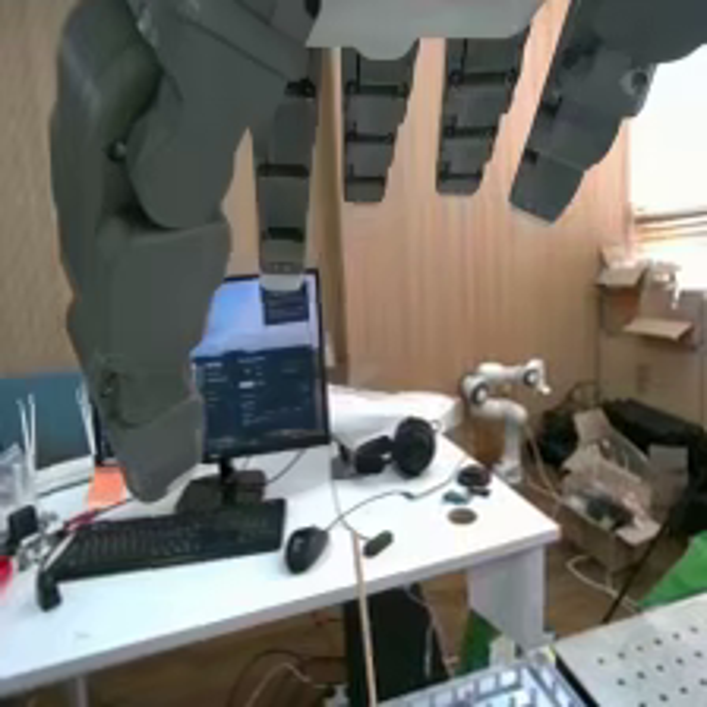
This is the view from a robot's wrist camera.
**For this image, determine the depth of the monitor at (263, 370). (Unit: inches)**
approx. 40.9 in

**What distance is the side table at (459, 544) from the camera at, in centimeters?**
approx. 79.2 cm

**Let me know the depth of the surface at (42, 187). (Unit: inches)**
approx. 91.8 in

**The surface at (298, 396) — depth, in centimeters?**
approx. 104.5 cm

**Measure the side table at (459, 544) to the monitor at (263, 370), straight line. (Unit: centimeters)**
approx. 53.4 cm

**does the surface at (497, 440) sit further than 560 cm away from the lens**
no

